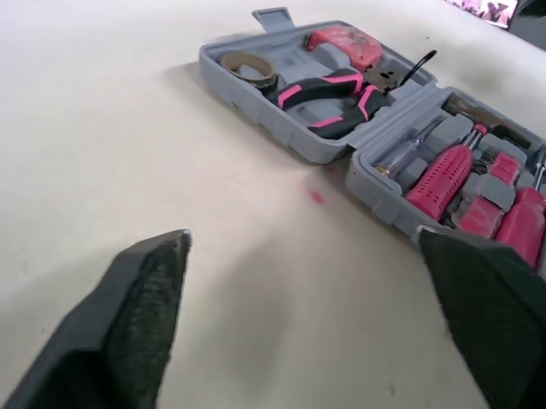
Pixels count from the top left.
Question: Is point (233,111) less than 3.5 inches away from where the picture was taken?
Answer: nope

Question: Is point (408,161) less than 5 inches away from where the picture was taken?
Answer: nope

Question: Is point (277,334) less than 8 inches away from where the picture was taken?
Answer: yep

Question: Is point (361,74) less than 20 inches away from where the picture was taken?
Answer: yep

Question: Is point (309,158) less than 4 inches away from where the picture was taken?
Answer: nope

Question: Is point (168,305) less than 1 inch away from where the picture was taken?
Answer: nope

